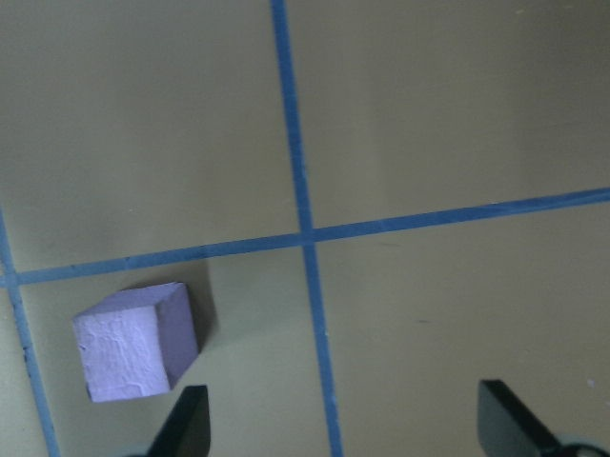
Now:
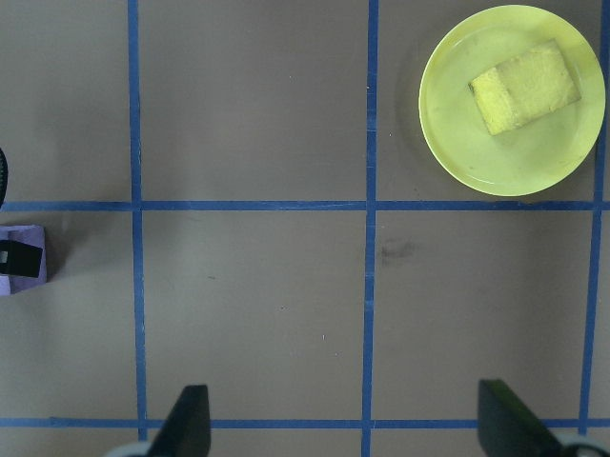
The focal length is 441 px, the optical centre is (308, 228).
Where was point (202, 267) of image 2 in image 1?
[408, 308]
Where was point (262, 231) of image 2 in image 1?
[490, 249]
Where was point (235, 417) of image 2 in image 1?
out of view
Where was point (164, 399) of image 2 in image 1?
out of view
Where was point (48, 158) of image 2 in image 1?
[177, 189]
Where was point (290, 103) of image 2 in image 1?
[517, 54]
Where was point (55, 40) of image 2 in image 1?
[164, 19]
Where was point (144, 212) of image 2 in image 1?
[319, 245]
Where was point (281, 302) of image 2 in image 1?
[526, 343]
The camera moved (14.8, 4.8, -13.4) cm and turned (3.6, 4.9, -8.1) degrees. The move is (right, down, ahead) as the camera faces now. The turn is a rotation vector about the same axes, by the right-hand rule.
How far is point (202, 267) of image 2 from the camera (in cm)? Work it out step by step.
Same point in image 1: (408, 308)
Lens distortion: small
Without the rotation = (408, 308) rotated by (-3.6, -4.9, 8.1) degrees = (356, 346)
Disparity in x = 356 - 202 = 154 px
Pixels from centre = 356 - 308 = 48 px
Depth = (focal length * move right - pixels from centre * move ahead) / disparity = (441 * 14.8 - 48 * (-13.4)) / 154 = (6526.8 - (-643.2)) / 154 = 7170 / 154 = 46.6 cm
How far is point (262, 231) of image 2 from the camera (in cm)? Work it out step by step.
Same point in image 1: (490, 249)
Lens distortion: small
Without the rotation = (490, 249) rotated by (-3.6, -4.9, 8.1) degrees = (442, 298)
Disparity in x = 442 - 262 = 180 px
Pixels from centre = 442 - 308 = 134 px
Depth = (focal length * move right - pixels from centre * move ahead) / disparity = (441 * 14.8 - 134 * (-13.4)) / 180 = (6526.8 - (-1795.6)) / 180 = 8322.4 / 180 = 46.2 cm
